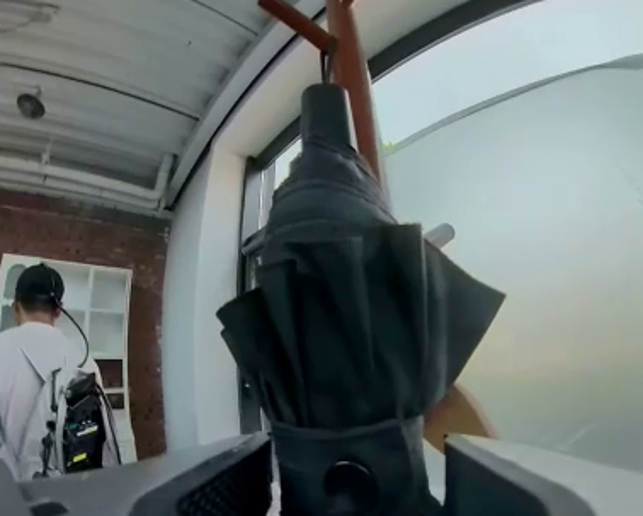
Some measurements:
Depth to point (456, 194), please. ~28.8 in.
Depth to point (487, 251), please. ~24.8 in.
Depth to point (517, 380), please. ~19.3 in.
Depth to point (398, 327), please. ~3.0 in.
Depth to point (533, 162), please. ~22.7 in.
